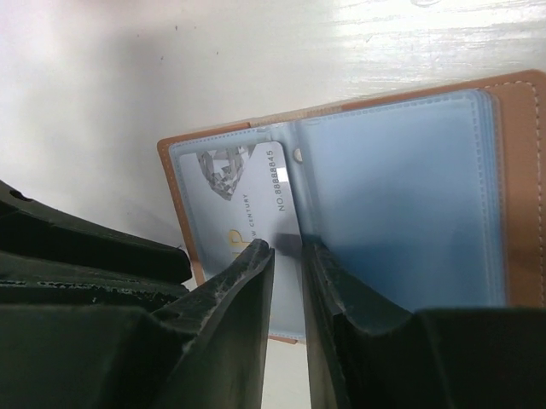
Left or right: which way must the jaws travel to line up with the silver-grey VIP card? Tell me briefly.
Answer: It's left for the silver-grey VIP card.
Depth of the silver-grey VIP card from the viewer, in mm? Tell me briefly.
Answer: Depth: 166 millimetres.
